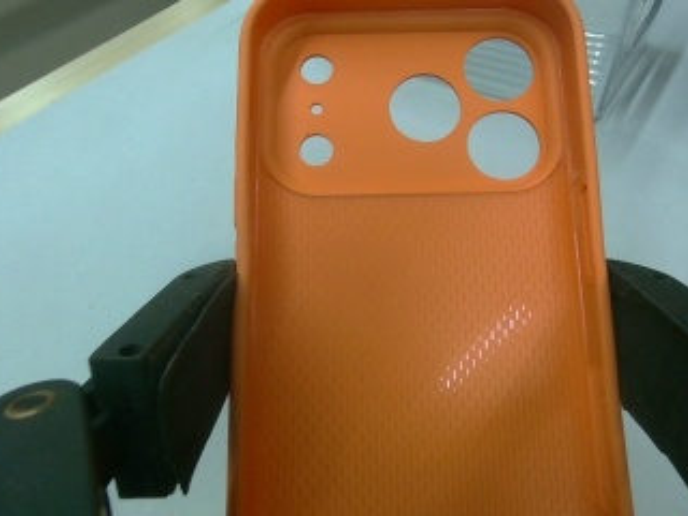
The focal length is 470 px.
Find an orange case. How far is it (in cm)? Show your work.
Position in the image: (426, 396)
Edge pixels: (239, 258), (603, 258)
Size in the image = 603 - 239 = 364 px
True size ≈ 6.8 cm
Distance = focal length × true size / size in the image = 470 × 6.8 / 364 = 8.8 cm
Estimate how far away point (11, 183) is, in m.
0.29
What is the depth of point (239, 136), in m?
0.09
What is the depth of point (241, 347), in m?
0.09
